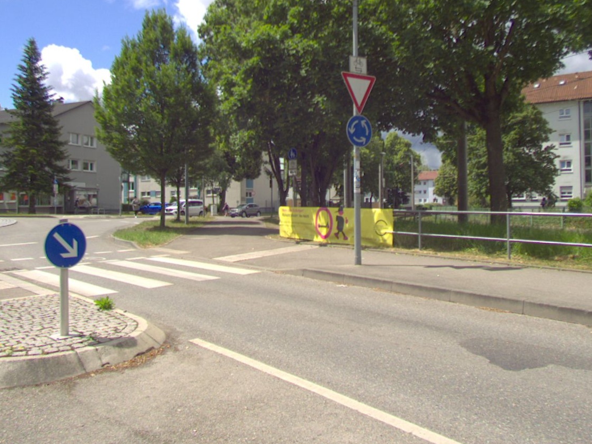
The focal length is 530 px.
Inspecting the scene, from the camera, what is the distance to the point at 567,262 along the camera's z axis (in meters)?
9.71

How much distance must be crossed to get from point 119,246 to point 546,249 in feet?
38.3

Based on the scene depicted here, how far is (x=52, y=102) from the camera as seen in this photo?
47.9 meters

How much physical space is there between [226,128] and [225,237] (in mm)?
13708

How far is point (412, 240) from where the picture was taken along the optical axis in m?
12.9

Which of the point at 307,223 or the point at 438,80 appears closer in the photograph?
the point at 438,80

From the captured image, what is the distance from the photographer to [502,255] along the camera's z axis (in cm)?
1087

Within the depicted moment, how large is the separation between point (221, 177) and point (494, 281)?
186 ft

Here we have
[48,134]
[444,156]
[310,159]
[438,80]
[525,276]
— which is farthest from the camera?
[444,156]

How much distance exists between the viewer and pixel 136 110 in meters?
19.4

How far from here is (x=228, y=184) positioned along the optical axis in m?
63.5

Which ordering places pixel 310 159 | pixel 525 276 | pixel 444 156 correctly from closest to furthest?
pixel 525 276 < pixel 310 159 < pixel 444 156

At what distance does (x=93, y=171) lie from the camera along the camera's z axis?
5986 cm

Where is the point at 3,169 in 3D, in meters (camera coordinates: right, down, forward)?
(-31.67, -5.48, 55.67)

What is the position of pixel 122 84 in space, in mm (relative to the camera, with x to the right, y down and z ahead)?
(-6466, -4969, 19201)

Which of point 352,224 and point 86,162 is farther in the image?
point 86,162

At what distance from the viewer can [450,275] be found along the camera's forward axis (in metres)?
8.61

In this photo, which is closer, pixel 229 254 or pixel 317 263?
pixel 317 263

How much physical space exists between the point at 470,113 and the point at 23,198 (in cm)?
5274

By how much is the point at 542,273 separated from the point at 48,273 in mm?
8894

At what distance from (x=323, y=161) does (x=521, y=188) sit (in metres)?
21.8

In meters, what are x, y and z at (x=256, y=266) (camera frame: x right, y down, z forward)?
(-0.82, 0.88, 10.78)

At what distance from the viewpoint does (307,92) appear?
48.5 feet
